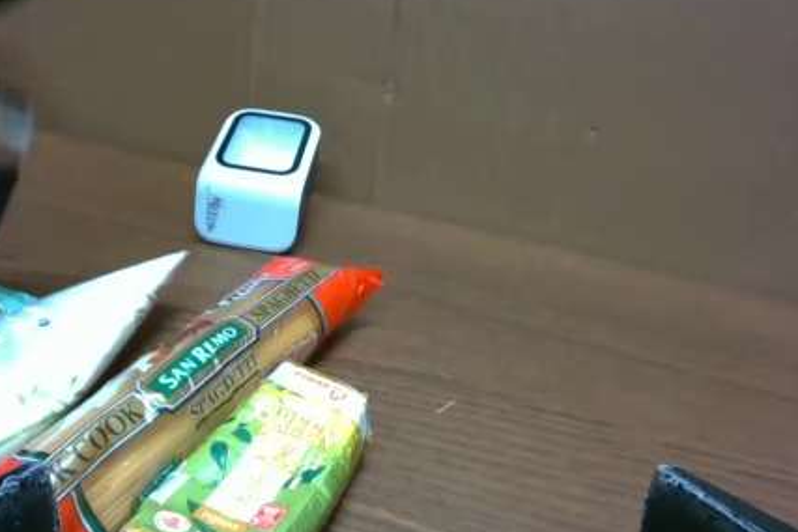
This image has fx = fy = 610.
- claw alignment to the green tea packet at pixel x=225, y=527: Left: 5.0 cm, then down: 12.5 cm
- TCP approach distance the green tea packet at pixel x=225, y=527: 11.0 cm
